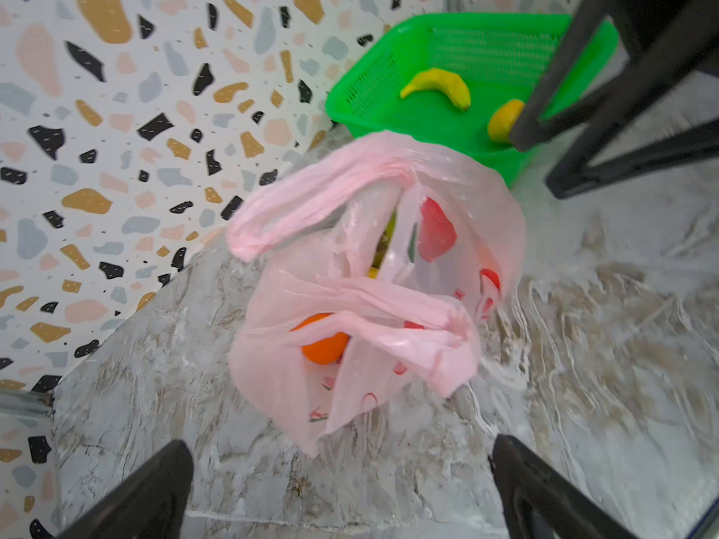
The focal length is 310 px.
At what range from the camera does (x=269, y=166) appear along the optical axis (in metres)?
0.666

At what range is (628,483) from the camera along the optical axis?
0.274 m

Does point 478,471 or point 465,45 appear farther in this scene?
point 465,45

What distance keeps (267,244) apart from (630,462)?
1.183 ft

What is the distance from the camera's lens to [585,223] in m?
0.403

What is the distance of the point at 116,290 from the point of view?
0.572m

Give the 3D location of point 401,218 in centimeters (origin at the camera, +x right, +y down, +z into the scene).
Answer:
(3.2, -3.7, 24.7)

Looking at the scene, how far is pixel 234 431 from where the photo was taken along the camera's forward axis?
0.404 metres

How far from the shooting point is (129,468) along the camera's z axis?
424 mm

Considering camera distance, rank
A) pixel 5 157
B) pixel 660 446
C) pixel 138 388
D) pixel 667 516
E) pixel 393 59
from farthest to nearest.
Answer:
pixel 393 59, pixel 138 388, pixel 5 157, pixel 660 446, pixel 667 516

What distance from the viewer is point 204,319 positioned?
1.716 ft

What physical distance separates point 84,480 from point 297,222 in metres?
0.561

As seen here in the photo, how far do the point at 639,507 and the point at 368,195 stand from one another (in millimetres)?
342

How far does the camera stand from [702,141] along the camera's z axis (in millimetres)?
127

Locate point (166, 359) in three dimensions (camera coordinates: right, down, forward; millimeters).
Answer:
(-337, 146, 506)

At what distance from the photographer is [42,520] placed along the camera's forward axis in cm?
44.9

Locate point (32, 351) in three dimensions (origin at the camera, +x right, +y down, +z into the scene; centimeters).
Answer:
(-60.1, 13.9, 52.2)

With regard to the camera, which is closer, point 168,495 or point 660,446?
point 168,495

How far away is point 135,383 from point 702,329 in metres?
0.757

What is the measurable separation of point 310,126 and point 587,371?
631 mm

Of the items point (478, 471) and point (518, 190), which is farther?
point (518, 190)

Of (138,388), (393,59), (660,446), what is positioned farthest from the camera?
(393,59)

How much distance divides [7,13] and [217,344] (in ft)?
1.508
